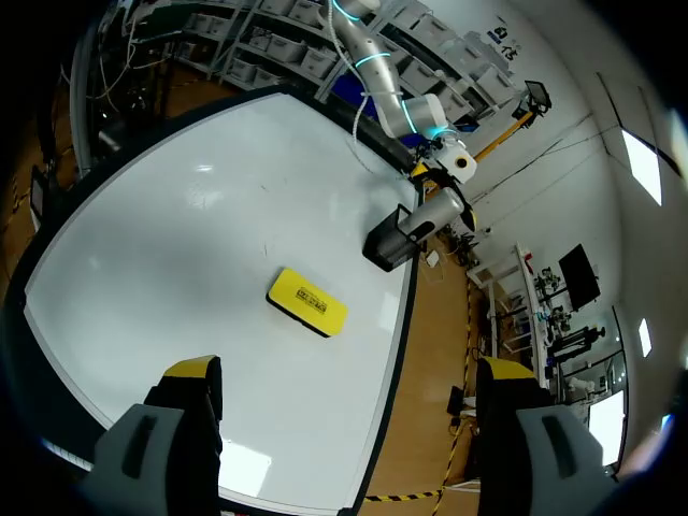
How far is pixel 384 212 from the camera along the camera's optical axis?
54.5cm

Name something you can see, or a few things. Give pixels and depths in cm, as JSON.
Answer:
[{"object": "eraser", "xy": [306, 302], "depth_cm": 29.1}, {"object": "probe", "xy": [430, 215], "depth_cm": 35.8}]

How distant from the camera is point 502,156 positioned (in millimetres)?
1834

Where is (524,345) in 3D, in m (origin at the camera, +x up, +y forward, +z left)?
(-1.348, 2.711, -2.855)

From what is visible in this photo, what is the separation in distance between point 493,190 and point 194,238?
110.20 inches

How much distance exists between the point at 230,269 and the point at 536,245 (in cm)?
354.1

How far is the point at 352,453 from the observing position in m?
0.240

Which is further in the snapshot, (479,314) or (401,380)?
(479,314)

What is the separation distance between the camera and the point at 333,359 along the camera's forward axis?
302mm

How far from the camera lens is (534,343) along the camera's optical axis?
1.233m

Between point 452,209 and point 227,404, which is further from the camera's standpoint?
point 452,209

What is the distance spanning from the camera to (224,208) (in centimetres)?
30.6

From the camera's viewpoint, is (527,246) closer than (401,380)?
No

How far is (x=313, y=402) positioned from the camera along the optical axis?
0.255m

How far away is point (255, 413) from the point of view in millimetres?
209

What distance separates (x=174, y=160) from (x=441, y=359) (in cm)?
192.1

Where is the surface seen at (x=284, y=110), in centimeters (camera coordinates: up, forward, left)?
(44.0, 52.5, 18.8)

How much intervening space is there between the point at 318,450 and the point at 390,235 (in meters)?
0.354
